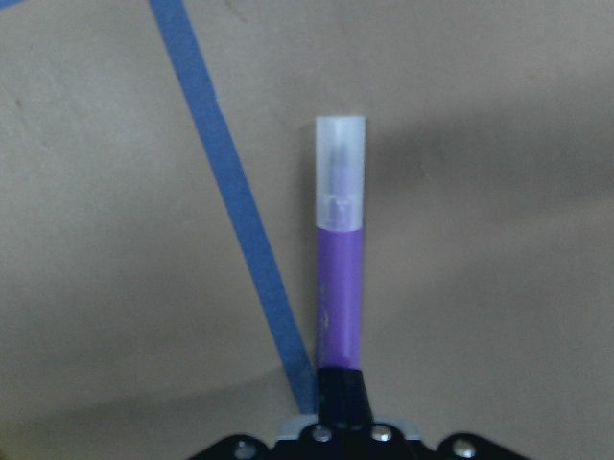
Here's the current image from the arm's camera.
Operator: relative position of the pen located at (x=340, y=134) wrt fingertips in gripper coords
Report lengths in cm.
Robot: left 0.2 cm; up 9.0 cm; back 0.9 cm
